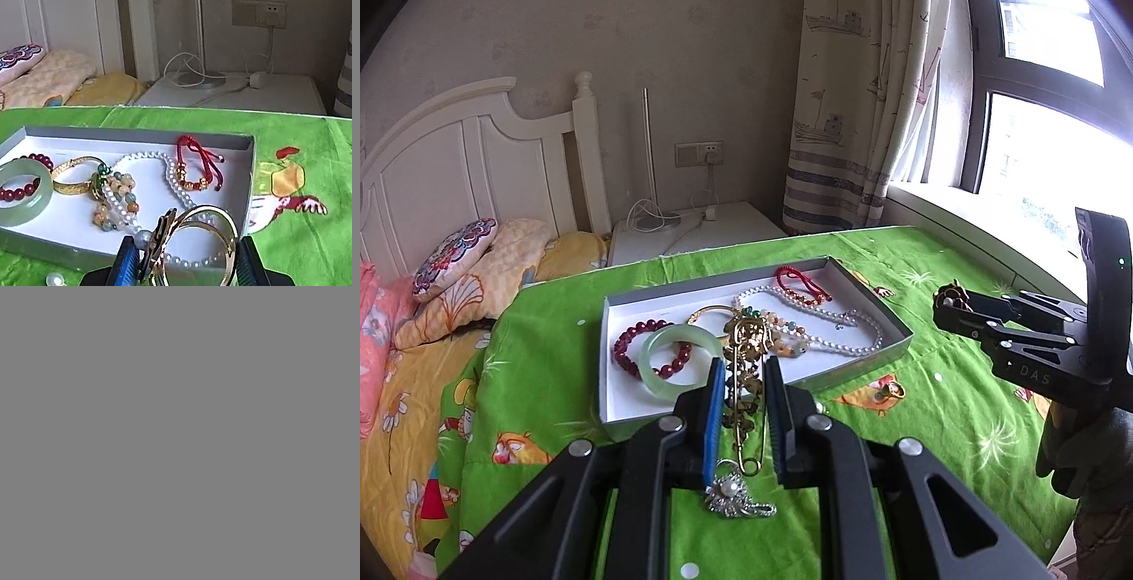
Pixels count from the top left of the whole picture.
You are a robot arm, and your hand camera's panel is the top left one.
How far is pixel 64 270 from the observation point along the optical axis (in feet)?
0.725

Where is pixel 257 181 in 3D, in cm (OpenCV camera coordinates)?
(7.7, 3.6, 29.9)

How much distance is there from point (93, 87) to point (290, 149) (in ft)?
2.675

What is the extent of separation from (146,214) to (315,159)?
18.8 cm

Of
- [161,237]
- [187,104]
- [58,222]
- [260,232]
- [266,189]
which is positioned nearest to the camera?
[161,237]

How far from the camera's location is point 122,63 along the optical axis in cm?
113.8

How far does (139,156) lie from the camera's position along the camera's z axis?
13.74 inches

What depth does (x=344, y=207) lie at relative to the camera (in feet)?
0.828

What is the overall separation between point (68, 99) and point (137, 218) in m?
0.821

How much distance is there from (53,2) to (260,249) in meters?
1.173

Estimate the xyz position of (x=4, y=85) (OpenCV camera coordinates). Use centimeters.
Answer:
(-54.3, -19.0, 91.0)

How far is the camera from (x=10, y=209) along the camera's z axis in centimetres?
25.8

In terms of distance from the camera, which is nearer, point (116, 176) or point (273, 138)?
point (116, 176)

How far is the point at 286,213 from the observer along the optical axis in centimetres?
25.9

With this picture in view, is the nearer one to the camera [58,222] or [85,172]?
[58,222]

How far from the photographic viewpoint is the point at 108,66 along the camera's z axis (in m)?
1.158

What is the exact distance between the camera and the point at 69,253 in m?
0.207
